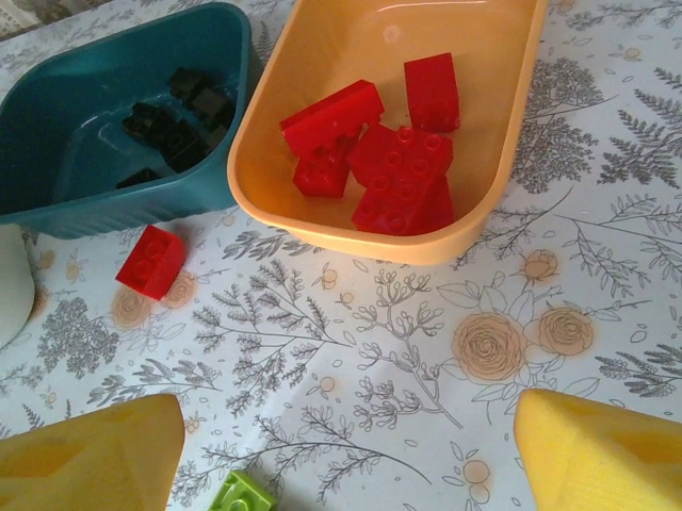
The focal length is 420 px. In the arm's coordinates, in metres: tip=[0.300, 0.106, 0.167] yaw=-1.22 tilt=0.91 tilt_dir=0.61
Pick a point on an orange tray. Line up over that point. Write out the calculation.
Orange tray: at (335, 43)
Going straight down, the gripper lands at: (435, 430)
Gap right in the image ~ -0.045 m
Gap up in the image ~ 0.284 m
Image right, in the arm's axes = (cos(yaw), sin(yaw)) = (cos(-1.22), sin(-1.22)) = (0.344, -0.939)
Image up, in the arm's axes = (-sin(yaw), cos(yaw)) = (0.939, 0.344)
Move = gap right * image right + gap up * image up = -0.045 * (0.344, -0.939) + 0.284 * (0.939, 0.344) = (0.251, 0.140) m
New position = tip + move = (0.300, 0.106) + (0.251, 0.140) = (0.551, 0.246) m
Distance to move = sqrt(0.251**2 + 0.140**2) = 0.287 m
Lined up to begin with (within 0.02 m)? 0.287 >= 0.02, so no
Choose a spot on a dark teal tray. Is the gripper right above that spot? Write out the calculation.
Dark teal tray: at (67, 151)
Going straight down, the gripper lands at: (435, 430)
Gap right in the image ~ -0.323 m
Gap up in the image ~ 0.257 m
Image right, in the arm's axes = (cos(yaw), sin(yaw)) = (cos(-1.22), sin(-1.22)) = (0.344, -0.939)
Image up, in the arm's axes = (-sin(yaw), cos(yaw)) = (0.939, 0.344)
Move = gap right * image right + gap up * image up = -0.323 * (0.344, -0.939) + 0.257 * (0.939, 0.344) = (0.130, 0.392) m
New position = tip + move = (0.300, 0.106) + (0.130, 0.392) = (0.430, 0.498) m
Distance to move = sqrt(0.130**2 + 0.392**2) = 0.413 m
Lined up (within 0.02 m)? 0.413 >= 0.02, so no
